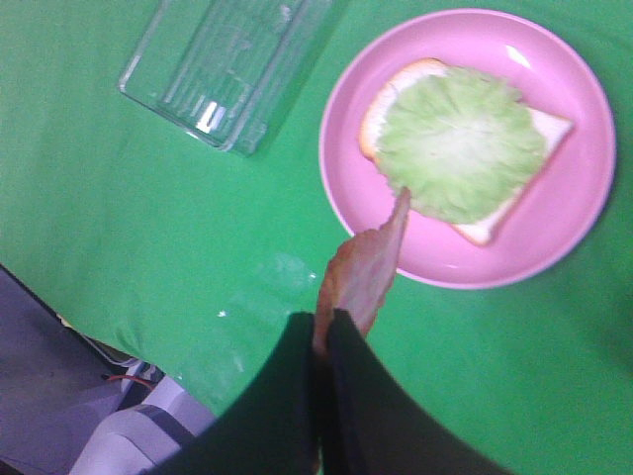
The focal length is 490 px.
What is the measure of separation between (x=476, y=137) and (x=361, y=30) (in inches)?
5.81

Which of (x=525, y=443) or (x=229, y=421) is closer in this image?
(x=229, y=421)

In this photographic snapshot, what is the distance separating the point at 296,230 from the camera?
421 millimetres

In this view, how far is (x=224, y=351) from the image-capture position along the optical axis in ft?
1.389

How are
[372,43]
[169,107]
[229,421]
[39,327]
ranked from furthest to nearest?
1. [39,327]
2. [169,107]
3. [372,43]
4. [229,421]

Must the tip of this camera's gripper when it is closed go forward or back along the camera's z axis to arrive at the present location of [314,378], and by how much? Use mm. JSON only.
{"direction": "back", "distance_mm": 18}

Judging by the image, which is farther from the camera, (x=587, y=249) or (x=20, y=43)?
(x=20, y=43)

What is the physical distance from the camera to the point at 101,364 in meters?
1.162

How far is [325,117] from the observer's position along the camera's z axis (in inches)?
15.55

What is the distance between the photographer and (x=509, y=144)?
357 millimetres

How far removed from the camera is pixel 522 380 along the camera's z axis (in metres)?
0.352

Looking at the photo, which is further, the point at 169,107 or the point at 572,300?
the point at 169,107

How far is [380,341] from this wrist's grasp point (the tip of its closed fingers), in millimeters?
277

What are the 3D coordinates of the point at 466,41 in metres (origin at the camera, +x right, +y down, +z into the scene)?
(0.117, -0.141, 0.392)

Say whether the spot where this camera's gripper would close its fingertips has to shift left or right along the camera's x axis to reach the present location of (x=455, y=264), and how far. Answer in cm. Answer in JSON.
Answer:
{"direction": "right", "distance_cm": 10.2}

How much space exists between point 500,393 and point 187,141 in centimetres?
34.1

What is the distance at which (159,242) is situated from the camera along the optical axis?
0.461m

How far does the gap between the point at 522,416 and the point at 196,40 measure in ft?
1.406

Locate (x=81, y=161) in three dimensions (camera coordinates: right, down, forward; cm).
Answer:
(-23.8, -5.9, 50.4)

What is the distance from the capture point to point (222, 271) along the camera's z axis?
436 millimetres

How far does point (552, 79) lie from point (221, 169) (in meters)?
0.281

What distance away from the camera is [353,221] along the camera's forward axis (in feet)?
1.251

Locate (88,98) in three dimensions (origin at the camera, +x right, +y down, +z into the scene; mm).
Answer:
(-236, -125, 515)

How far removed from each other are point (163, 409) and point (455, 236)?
0.478 meters

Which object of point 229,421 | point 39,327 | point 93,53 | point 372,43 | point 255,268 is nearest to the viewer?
point 229,421

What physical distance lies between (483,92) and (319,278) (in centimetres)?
19.1

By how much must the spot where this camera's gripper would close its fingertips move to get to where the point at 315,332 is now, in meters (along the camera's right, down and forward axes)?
(-0.001, -0.007, -0.016)
